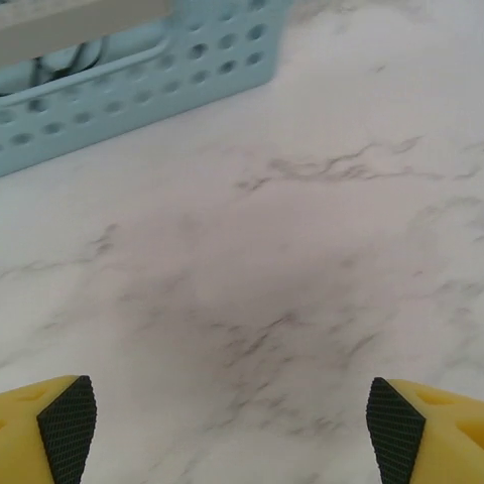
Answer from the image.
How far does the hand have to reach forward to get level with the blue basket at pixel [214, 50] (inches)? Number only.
4.9

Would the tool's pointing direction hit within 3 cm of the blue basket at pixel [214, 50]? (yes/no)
no

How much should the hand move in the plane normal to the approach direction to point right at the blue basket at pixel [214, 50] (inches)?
left: 0.3; up: 2.9

